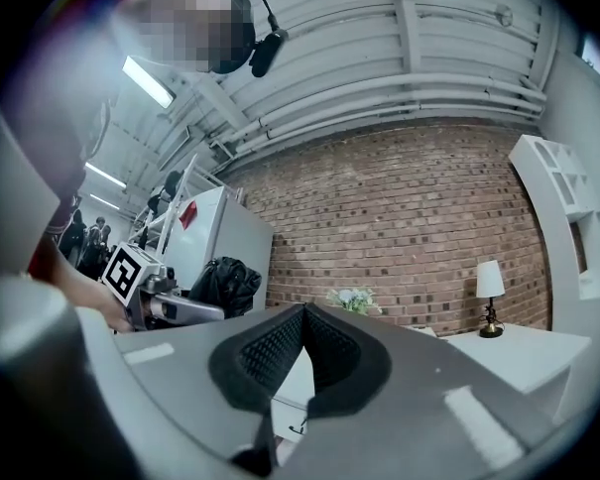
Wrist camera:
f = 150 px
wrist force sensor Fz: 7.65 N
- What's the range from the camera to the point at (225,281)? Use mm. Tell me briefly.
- Its depth is about 188mm.
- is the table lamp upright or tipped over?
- upright
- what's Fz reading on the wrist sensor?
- 7.65 N
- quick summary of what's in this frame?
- A wide-angle gripper view of a room with a brick wall, a lamp on a white table, some flowers, a white cabinet-like unit, and people off to the left.
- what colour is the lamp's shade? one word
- White
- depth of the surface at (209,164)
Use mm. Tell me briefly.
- The camera is 1877mm from the surface at (209,164).
